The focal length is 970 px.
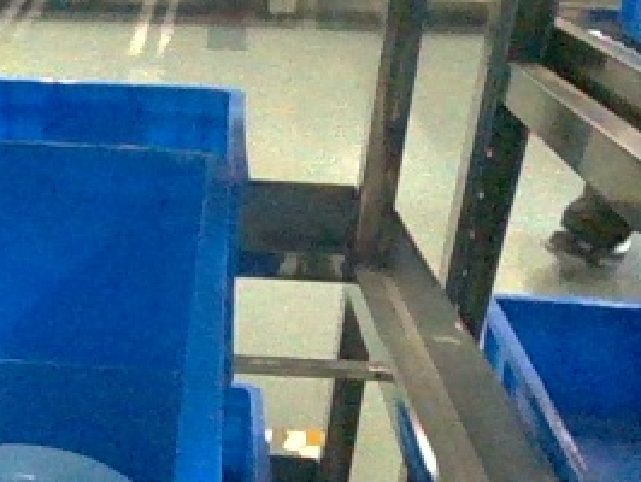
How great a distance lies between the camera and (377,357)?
86.9cm

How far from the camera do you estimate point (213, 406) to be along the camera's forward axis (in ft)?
1.124

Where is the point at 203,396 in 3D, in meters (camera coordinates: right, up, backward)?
(-0.043, -0.057, -0.349)

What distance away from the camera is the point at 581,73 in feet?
3.046

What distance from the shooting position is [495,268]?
1.046 metres

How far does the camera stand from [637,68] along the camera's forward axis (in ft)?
2.710

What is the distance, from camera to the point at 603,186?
76.3 centimetres

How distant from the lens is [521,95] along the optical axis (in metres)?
0.956

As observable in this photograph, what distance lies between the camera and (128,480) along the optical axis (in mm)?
522

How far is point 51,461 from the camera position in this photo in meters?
0.533

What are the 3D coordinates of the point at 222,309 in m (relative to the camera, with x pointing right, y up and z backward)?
(-0.042, -0.030, -0.415)
